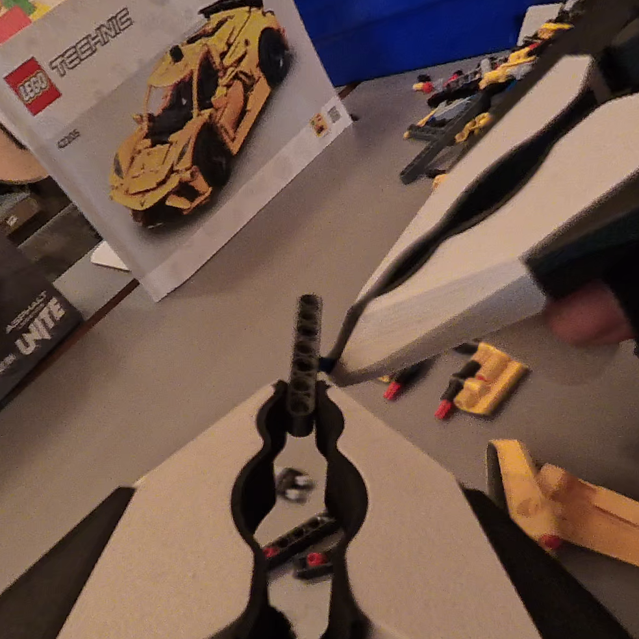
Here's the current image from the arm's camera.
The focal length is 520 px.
Query: Along the viewing direction, how far away is the black beam at (x=305, y=347) (inches)?
Result: Approximately 6.0 in
Query: Tell me which of the point at (x=489, y=161) and the point at (x=119, y=386) is more distant from the lens.
Result: The point at (x=119, y=386)
Query: Between the point at (x=243, y=163) and the point at (x=513, y=180), which is at greater depth?
Result: The point at (x=243, y=163)
